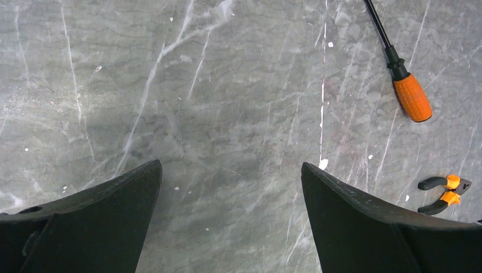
The approach depth from the fingertips to the screwdriver is about 15 centimetres.
Compared with the jaws, the screwdriver is off to the right.
